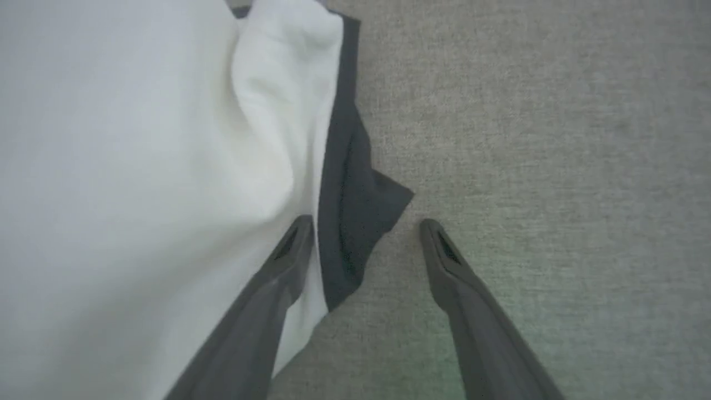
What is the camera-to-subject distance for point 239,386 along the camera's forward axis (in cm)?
5.7

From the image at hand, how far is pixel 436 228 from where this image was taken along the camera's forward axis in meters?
0.096

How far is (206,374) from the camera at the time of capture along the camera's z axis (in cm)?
5.3

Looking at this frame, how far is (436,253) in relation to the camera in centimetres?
8.7

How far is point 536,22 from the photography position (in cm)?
10.9

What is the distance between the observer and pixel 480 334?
0.064 metres

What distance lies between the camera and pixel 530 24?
109 millimetres

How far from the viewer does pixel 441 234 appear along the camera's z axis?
3.64 inches
